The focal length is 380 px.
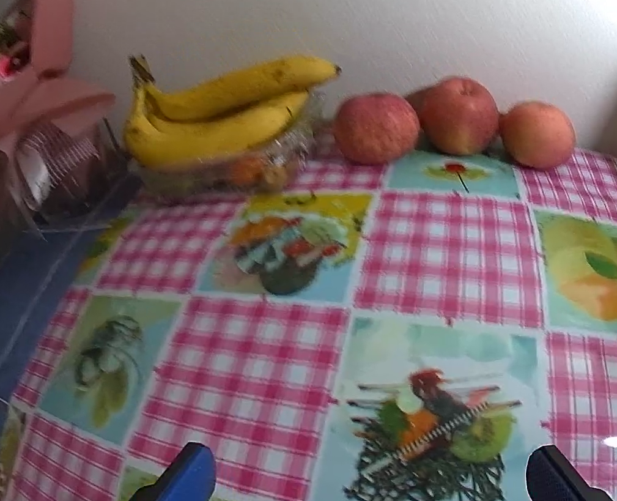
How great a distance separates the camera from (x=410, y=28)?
0.326 m

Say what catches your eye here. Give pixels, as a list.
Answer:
- pink wrapped bouquet [25,107]

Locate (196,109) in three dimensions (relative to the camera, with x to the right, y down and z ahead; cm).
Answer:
(-11.4, -14.5, 35.0)

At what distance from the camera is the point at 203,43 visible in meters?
0.393

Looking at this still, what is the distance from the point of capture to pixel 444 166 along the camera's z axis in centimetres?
33.5

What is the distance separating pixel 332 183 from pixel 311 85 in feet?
0.333

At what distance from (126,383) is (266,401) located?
0.371 ft

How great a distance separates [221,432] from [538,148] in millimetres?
342

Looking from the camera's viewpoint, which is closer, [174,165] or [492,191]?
[492,191]

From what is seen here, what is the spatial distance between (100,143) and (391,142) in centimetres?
40.1

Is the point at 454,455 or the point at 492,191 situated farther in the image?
the point at 492,191

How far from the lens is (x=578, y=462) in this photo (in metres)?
0.134

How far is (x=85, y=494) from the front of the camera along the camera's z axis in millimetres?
181

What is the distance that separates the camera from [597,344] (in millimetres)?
178

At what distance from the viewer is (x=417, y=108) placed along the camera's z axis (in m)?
0.347

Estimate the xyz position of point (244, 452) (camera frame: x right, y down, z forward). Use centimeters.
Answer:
(-3.9, 10.9, 18.5)

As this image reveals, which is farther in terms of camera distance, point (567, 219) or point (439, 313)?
point (567, 219)

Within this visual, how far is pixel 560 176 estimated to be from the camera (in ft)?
0.999
